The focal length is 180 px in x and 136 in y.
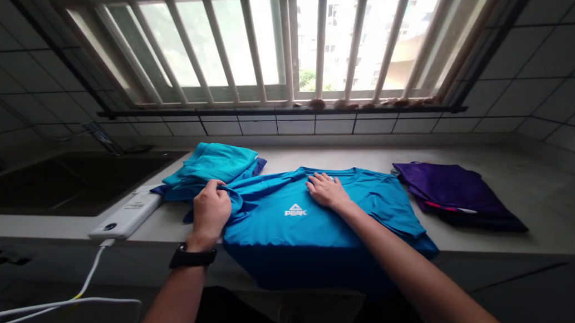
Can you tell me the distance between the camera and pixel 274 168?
55.9 centimetres

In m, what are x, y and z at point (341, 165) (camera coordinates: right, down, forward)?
(0.180, 0.020, 0.567)

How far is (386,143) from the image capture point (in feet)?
2.344

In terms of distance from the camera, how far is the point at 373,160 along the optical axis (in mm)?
593

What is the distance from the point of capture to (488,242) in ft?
0.955

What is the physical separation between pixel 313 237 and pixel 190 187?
0.987 ft

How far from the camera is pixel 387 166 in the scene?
54.5 cm

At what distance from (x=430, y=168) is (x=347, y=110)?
1.203ft

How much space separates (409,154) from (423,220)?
383mm

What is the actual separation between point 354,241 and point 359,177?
0.247 m

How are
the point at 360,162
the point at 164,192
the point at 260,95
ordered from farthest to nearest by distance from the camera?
the point at 260,95
the point at 360,162
the point at 164,192

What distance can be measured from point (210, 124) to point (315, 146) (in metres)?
0.441

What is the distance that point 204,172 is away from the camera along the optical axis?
1.307ft

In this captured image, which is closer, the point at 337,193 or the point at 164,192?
the point at 337,193

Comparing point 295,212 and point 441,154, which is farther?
point 441,154

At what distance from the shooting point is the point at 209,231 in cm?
27.6

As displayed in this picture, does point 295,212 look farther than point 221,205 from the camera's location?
Yes

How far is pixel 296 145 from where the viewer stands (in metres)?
0.768

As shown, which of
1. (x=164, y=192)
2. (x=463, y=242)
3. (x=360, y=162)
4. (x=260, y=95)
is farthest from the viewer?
(x=260, y=95)

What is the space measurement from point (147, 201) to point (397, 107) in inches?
32.78

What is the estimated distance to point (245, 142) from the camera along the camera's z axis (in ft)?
2.508

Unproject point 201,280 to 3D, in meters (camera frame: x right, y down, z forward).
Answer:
(-0.125, 0.231, 0.249)

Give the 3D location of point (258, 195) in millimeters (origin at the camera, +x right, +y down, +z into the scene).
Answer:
(-71, 115, 438)
